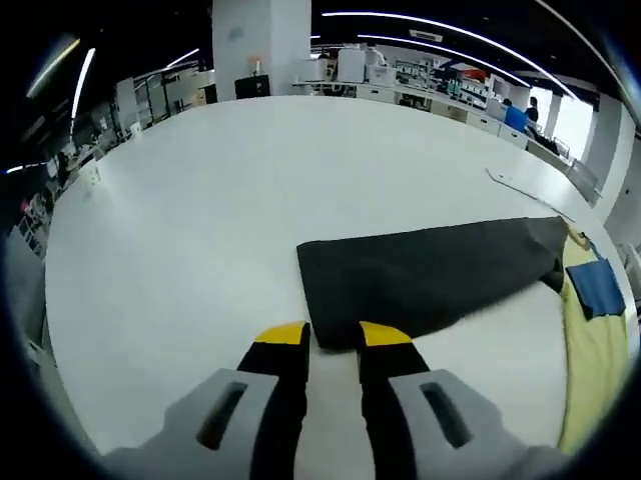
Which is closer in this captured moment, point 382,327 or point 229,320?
point 382,327

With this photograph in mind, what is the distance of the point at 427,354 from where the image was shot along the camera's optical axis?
0.11m

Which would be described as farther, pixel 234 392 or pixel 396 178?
pixel 396 178

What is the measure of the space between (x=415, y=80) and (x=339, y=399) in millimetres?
6162

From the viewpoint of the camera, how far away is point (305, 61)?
1.73m

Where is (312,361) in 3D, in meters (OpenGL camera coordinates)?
(-0.010, -0.076, -0.111)

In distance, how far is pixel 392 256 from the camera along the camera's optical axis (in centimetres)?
16.2

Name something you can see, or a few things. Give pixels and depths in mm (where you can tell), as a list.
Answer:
- white table (201, 200): 228 mm
- blue panel (598, 287)
- dark grey sleeve (431, 280): 143 mm

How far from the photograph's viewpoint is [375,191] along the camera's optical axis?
0.24 metres

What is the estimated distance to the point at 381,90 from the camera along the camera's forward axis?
1704 mm

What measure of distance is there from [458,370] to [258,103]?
1.00 m

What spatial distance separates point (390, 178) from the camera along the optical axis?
0.27 m

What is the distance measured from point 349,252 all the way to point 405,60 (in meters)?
6.78

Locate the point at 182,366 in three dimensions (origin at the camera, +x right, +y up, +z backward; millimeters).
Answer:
(-100, -89, -95)

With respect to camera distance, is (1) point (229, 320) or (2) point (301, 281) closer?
(1) point (229, 320)

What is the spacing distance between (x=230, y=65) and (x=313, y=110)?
7.791 feet

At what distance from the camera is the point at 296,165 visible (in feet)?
0.94

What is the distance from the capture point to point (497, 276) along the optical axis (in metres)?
0.14
